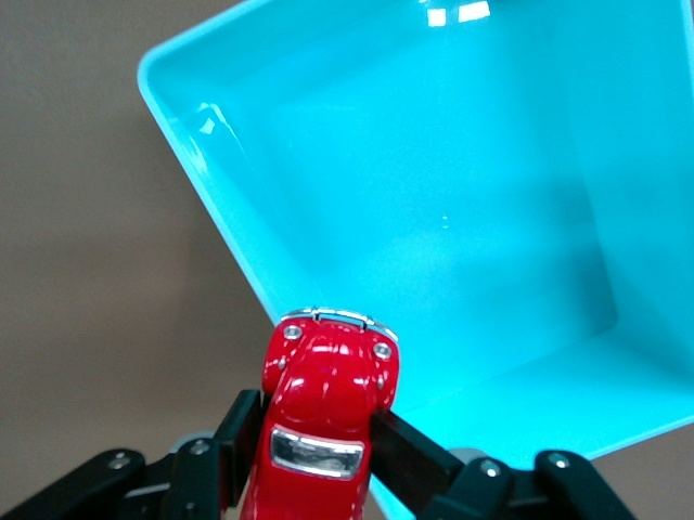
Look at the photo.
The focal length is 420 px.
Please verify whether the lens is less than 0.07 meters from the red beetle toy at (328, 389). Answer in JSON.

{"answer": false}

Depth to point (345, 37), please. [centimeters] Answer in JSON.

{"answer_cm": 27.1}

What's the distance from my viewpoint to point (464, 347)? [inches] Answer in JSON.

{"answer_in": 14.0}

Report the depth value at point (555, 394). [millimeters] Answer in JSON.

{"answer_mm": 324}

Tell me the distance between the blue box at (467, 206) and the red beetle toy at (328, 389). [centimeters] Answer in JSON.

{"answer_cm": 22.3}

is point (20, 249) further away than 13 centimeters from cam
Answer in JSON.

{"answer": true}

